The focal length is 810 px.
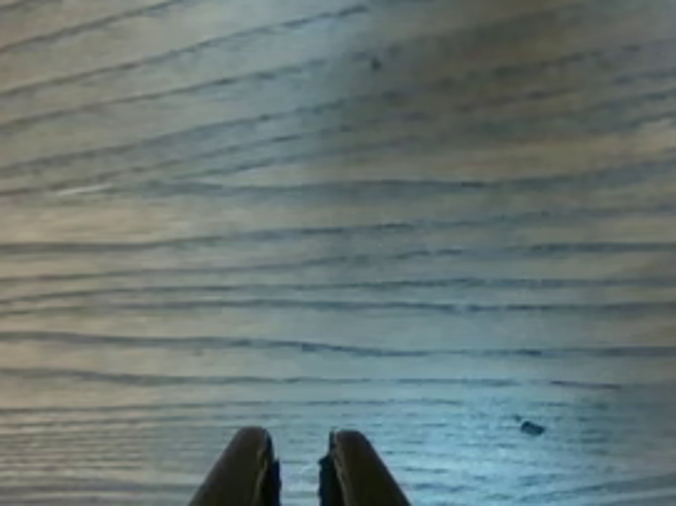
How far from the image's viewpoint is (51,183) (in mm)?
169

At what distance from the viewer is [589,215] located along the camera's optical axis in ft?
0.507

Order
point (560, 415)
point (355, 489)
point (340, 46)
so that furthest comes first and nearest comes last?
point (560, 415) > point (340, 46) > point (355, 489)

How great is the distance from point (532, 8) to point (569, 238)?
44 millimetres

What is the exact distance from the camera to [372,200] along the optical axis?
6.30 inches

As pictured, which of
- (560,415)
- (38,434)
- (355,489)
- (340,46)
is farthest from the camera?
(38,434)

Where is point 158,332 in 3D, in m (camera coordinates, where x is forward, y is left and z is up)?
(0.179, 0.040, -0.017)

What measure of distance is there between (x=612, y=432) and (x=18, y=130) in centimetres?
13.8

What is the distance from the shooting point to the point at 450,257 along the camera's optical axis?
162mm

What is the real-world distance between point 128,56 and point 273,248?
0.048 meters

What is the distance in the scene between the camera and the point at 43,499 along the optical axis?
201 millimetres

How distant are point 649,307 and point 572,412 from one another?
0.089 feet

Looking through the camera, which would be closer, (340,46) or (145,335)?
(340,46)

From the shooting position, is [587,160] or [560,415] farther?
[560,415]

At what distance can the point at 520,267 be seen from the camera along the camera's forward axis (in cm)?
16.1

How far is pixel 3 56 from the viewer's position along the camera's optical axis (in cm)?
16.0

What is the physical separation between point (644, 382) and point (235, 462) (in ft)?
0.355

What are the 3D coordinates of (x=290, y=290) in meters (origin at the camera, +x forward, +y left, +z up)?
(0.170, 0.010, -0.007)

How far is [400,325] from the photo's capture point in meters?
0.169

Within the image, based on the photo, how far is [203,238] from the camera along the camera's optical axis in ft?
0.553

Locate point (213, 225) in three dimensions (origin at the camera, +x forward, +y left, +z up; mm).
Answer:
(167, 26, 6)

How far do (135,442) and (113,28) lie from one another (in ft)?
0.312
